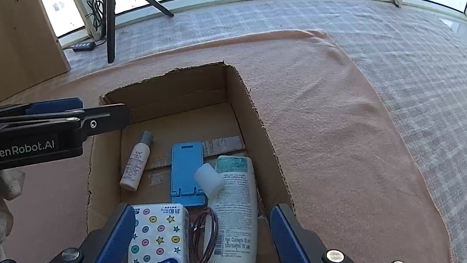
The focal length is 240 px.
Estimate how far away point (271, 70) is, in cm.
35.6
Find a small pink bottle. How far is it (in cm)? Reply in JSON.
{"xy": [135, 162], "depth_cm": 26.7}
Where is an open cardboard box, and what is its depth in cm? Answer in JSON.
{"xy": [259, 129], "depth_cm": 22.9}
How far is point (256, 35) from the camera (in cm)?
40.6
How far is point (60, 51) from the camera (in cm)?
43.4
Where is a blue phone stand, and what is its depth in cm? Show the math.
Pixel: (186, 174)
Edge pixels: (185, 142), (188, 207)
Apparent size = sqrt((188 - 185)^2 + (207 - 142)^2) = 65 px
Real size ≈ 7.6 cm
Distance = focal length * real size / apparent size = 240 * 7.6 / 65 = 28.1 cm
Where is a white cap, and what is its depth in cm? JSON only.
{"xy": [209, 180], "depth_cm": 23.3}
